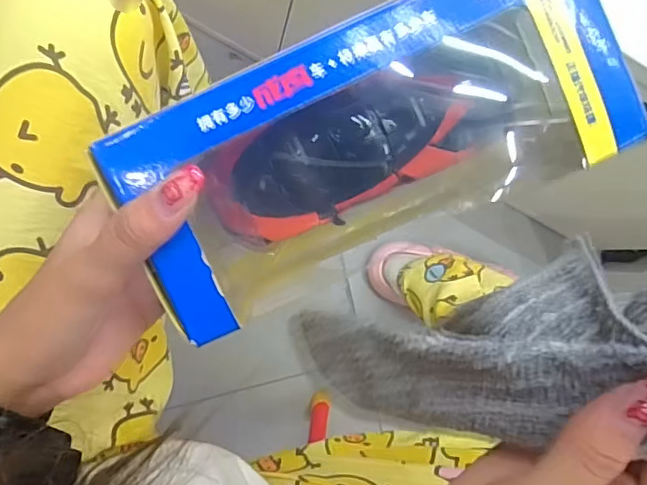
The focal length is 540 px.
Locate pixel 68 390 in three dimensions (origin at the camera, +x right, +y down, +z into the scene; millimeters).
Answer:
(-114, 66, 236)

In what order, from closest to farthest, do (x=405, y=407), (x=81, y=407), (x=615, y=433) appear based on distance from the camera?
(x=615, y=433) → (x=405, y=407) → (x=81, y=407)

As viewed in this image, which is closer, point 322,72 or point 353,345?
point 322,72

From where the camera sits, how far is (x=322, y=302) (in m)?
0.866

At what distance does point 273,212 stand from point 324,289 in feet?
2.027

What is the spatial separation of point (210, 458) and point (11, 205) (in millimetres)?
241

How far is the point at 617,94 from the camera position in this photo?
8.82 inches

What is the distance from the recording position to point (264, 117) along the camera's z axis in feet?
0.667

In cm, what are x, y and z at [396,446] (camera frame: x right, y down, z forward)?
(6.6, 18.5, 49.7)

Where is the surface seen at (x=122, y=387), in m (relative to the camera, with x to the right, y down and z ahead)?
(-0.149, 0.107, 0.393)

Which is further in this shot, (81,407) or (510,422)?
(81,407)

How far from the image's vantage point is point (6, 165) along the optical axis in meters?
0.290

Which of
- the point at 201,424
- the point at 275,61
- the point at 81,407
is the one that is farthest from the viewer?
the point at 201,424

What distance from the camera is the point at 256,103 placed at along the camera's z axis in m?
0.202

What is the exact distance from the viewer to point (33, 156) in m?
0.293

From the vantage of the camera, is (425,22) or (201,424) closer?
(425,22)

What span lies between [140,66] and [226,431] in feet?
2.046

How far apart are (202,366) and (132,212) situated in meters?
0.660

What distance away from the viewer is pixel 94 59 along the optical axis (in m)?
0.299

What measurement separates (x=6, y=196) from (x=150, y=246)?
0.155m

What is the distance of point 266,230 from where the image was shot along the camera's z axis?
0.258m

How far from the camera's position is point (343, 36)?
0.202 meters

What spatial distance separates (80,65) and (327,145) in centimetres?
15.4
